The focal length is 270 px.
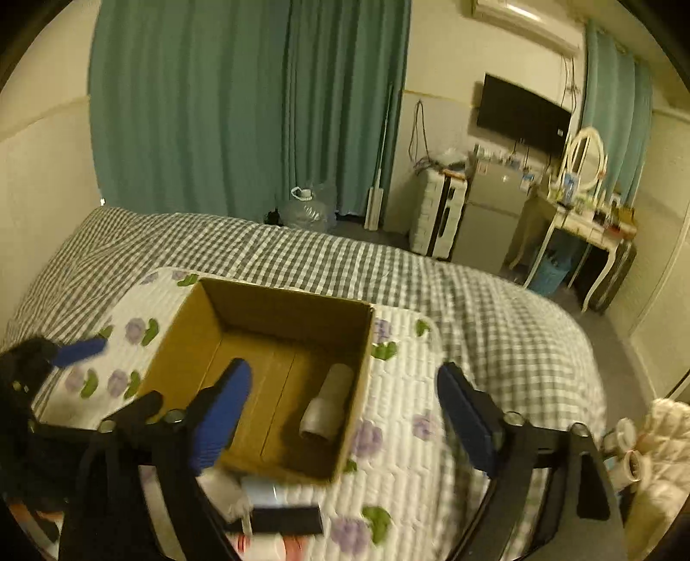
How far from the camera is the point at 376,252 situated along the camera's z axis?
0.537 metres

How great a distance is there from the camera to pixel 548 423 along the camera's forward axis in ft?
0.659

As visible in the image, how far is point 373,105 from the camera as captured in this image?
1653mm

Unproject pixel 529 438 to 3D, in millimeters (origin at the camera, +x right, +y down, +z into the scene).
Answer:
(62, 49, 62)

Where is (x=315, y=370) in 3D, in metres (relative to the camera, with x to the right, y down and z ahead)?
(-0.038, 0.107, 0.340)

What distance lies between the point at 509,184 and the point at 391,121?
96.3cm

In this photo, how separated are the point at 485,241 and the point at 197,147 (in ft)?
6.022

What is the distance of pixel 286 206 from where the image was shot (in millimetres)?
1564

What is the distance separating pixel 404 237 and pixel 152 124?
1937 mm

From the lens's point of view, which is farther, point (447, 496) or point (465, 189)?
point (465, 189)

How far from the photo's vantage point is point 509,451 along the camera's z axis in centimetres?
6.0

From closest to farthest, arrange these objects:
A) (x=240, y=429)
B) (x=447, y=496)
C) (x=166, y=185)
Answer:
(x=447, y=496) < (x=240, y=429) < (x=166, y=185)

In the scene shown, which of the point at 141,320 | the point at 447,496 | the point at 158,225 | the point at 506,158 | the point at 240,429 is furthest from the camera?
the point at 506,158

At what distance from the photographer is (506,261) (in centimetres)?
188.7

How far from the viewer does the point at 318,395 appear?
28.7cm

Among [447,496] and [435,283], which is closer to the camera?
[447,496]

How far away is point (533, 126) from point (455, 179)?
852 mm

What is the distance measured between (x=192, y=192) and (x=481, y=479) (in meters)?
1.540

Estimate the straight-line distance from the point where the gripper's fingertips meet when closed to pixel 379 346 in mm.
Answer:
252

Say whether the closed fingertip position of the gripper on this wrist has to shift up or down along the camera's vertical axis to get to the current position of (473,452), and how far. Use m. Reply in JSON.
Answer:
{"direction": "down", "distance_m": 0.024}

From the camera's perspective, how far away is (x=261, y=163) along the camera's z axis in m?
1.748

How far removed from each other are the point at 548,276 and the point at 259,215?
2203mm

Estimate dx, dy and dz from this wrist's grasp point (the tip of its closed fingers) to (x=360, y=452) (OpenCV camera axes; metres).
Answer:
(0.017, 0.149, 0.136)

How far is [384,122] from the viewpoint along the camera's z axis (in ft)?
5.708

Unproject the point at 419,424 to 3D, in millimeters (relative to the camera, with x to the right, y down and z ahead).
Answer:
(90, 161, 283)

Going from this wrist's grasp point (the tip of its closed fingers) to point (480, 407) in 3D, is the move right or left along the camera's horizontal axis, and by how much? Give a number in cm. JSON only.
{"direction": "right", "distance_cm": 5.0}

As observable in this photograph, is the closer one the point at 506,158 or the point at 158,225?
the point at 158,225
